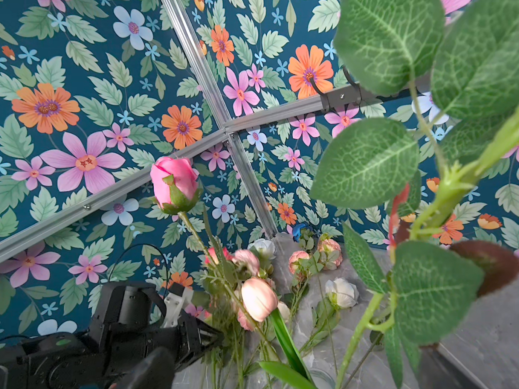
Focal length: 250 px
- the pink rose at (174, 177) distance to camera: 268 mm
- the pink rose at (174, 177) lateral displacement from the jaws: 122 mm to the left
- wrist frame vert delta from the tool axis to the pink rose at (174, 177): 3 mm up
